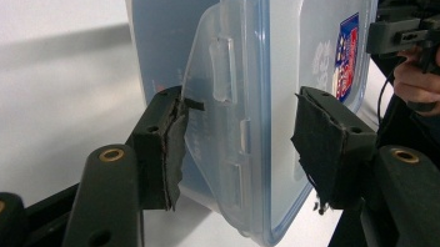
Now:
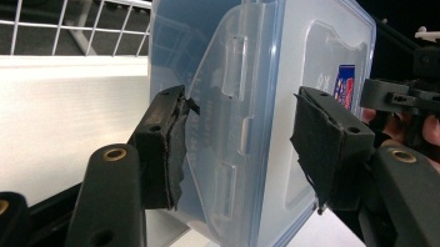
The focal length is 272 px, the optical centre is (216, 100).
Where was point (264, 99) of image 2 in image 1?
moved
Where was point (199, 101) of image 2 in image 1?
moved
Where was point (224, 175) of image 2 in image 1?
moved
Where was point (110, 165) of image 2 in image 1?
on the gripper
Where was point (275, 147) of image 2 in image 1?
moved
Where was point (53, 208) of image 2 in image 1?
on the gripper
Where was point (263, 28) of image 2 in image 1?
moved
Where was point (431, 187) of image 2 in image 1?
on the gripper
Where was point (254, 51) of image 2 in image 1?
moved
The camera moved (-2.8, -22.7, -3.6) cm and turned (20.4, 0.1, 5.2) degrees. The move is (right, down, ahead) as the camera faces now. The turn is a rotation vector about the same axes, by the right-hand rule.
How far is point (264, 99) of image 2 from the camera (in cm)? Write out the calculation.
Match in image 1: it moved, so can't triangulate
Estimated depth ≈ 9.7 cm
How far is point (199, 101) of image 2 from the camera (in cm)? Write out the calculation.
Match in image 1: it moved, so can't triangulate
Estimated depth ≈ 12.3 cm
